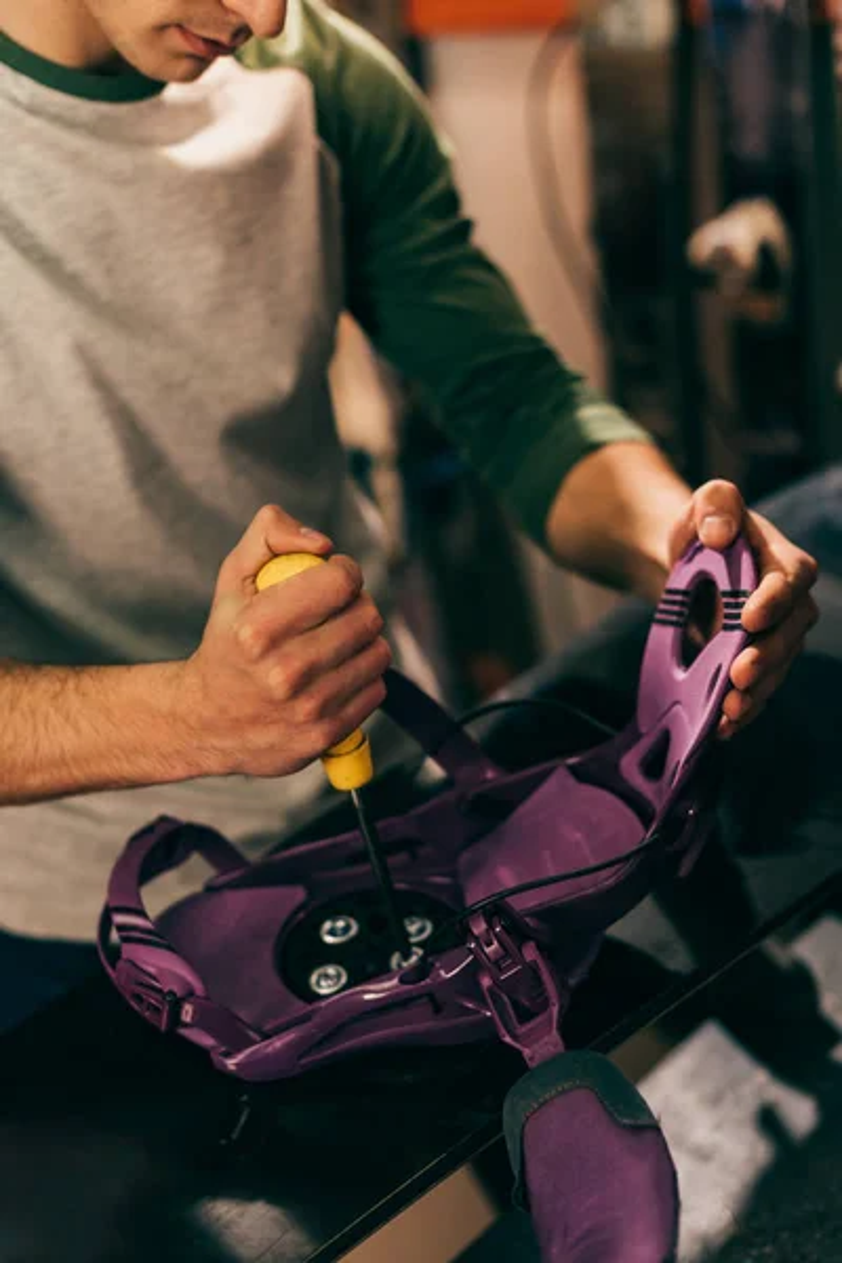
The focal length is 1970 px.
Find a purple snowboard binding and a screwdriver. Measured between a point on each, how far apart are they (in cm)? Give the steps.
Purple snowboard binding: at (466, 925), depth ≈ 83.4 cm
Screwdriver: at (348, 765), depth ≈ 84.7 cm
Offset across the image ≈ 8.4 cm
Depth offset = 84.7 − 83.4 = 1.3 cm
Total distance = √(offset across the image² + depth offset²) = √(8.4² + 1.3²) = 8.5 cm
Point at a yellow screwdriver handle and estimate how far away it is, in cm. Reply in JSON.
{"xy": [354, 746], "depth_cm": 84.8}
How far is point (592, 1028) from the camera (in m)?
0.825
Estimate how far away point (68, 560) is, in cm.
104.4
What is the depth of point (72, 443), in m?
1.032
